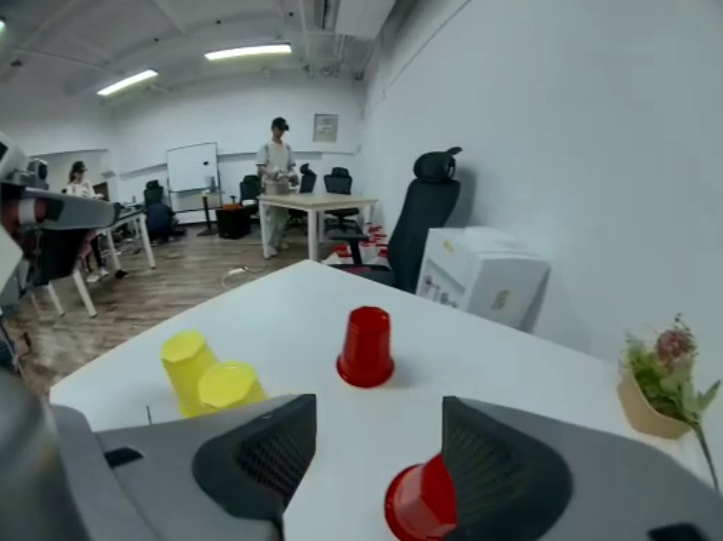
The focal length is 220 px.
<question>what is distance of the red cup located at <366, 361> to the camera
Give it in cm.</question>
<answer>22.8</answer>
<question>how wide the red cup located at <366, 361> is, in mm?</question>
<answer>50</answer>
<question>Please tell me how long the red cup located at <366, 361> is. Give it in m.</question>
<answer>0.093</answer>
